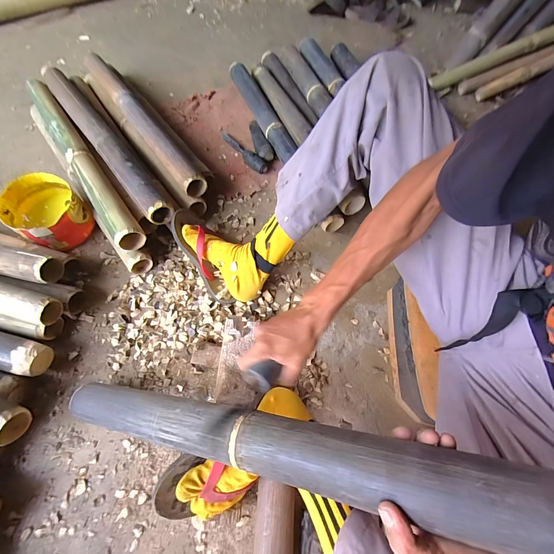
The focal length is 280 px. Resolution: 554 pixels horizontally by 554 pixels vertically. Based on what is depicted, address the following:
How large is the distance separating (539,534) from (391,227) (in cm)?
27.9

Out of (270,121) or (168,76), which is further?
(168,76)

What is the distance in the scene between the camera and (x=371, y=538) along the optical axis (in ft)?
0.993

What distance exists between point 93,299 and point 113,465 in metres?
0.324

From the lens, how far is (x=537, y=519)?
0.620ft

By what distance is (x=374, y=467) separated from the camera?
0.242 metres

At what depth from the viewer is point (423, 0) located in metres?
1.034

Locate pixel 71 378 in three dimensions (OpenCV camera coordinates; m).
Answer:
(-0.385, 0.190, 0.532)

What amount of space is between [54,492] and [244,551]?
1.040 ft

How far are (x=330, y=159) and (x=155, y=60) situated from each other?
1.056 meters

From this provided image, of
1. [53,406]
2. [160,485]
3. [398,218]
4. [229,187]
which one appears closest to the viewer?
[398,218]

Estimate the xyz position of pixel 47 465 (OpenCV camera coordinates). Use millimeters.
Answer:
(-381, 313, 471)

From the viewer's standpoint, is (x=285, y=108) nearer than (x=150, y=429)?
No

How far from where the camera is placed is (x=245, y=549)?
0.440m

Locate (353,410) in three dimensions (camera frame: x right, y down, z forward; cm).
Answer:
(14.2, 25.0, 53.1)

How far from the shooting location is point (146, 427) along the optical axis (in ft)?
1.236

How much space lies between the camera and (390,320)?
23.57 inches

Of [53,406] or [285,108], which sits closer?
[53,406]

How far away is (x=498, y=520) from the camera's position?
0.198m

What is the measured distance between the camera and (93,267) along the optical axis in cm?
64.3

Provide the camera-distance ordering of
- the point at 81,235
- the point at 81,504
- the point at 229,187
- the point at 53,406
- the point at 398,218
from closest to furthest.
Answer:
the point at 398,218, the point at 81,504, the point at 53,406, the point at 81,235, the point at 229,187

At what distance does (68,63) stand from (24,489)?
1.337m

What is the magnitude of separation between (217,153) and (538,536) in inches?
35.36
